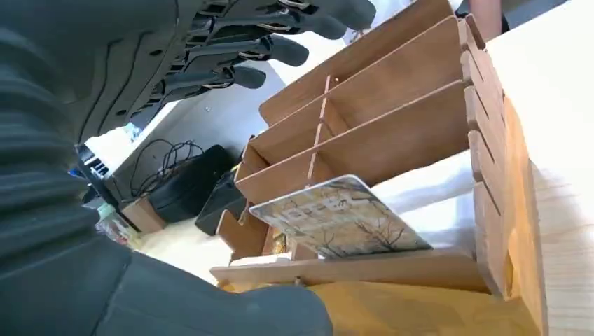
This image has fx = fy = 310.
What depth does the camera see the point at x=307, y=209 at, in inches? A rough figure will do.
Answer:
approximately 4 in
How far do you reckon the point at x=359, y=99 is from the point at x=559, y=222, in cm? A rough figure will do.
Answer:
approximately 13 cm
